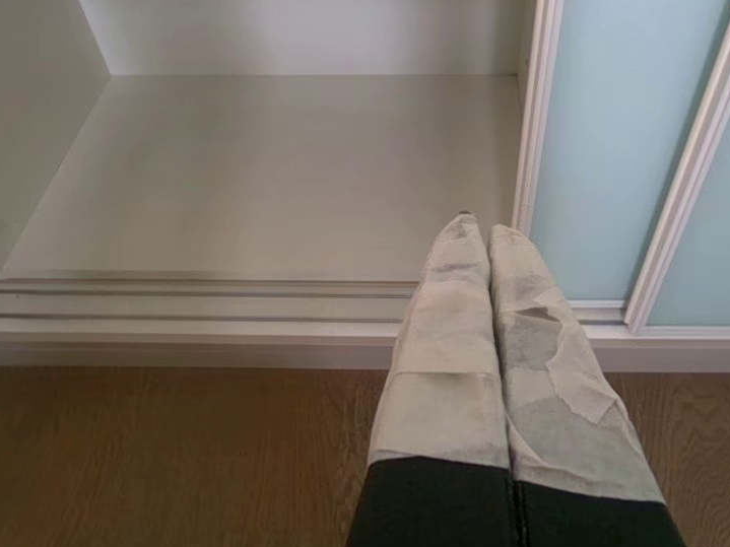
I'd like the distance from the camera to the surface at (45, 132). A rough figure will do.
Answer: approx. 112cm
Which is further off, the surface at (174, 20) or the surface at (49, 537)?
Answer: the surface at (174, 20)
Need depth of the surface at (678, 59) from the camera. A rough figure will do.
Answer: approx. 57cm
Depth of the surface at (122, 514) from the viewer? A rough figure will do.
Answer: approx. 85cm
i need the depth for the surface at (473, 194)
A rough figure will do.
Answer: approx. 107cm
Kindly provide the distance between the surface at (122, 514) and the surface at (45, 132). A rough figure will do.
Answer: approx. 63cm
Please tell me the depth of the surface at (220, 289) as seen from the camera. A rough figure will do.
Answer: approx. 97cm
